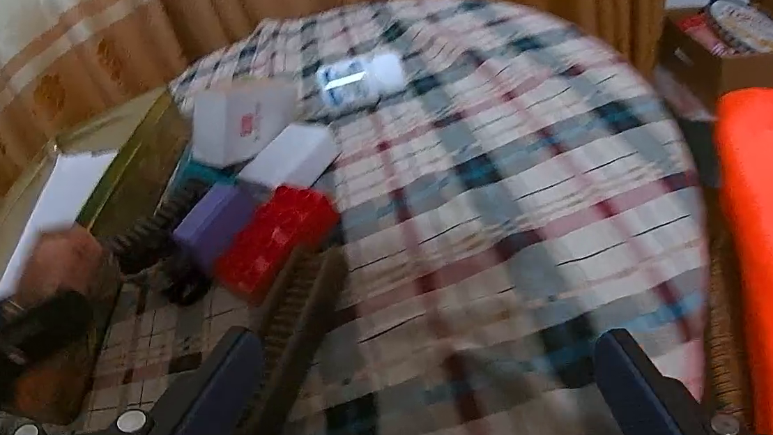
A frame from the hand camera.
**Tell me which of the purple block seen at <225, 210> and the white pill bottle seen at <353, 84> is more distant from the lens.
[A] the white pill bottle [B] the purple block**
A

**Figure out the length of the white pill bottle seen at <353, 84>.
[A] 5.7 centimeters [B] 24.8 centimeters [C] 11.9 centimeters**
A

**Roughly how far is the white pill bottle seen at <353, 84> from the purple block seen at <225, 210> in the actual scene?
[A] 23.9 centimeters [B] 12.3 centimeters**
B

